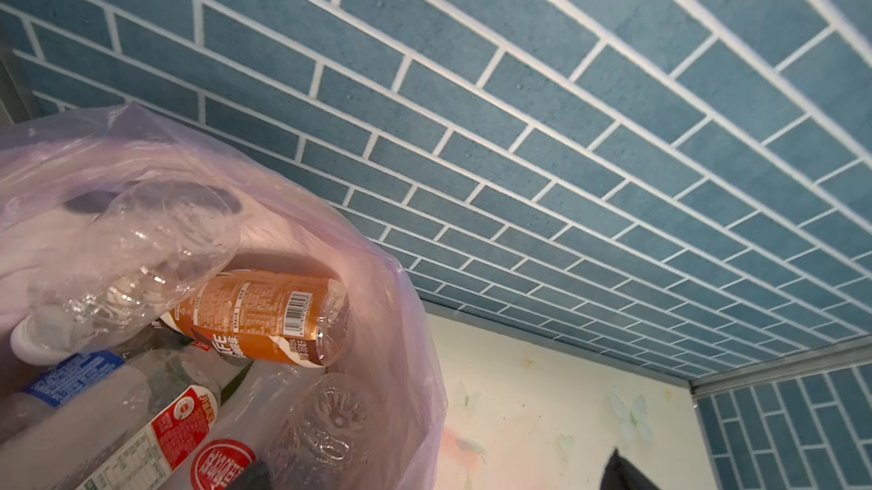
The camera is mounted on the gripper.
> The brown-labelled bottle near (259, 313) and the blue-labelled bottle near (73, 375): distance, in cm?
About 12.5 centimeters.
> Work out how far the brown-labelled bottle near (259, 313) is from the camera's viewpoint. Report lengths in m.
About 0.235 meters.
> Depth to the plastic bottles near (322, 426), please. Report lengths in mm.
About 248 millimeters.
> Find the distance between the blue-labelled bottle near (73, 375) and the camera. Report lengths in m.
About 0.234 meters.
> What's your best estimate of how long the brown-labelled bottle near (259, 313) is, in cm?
About 11.4 centimeters.
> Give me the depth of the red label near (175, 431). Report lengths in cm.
About 23.0 centimeters.
